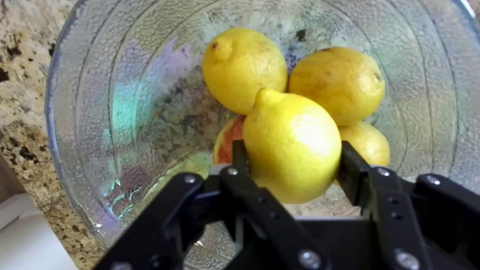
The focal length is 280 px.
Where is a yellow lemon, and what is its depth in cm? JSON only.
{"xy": [335, 77], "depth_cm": 17.8}
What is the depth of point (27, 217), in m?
1.518
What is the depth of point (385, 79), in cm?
21.3
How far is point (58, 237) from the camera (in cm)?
38.9
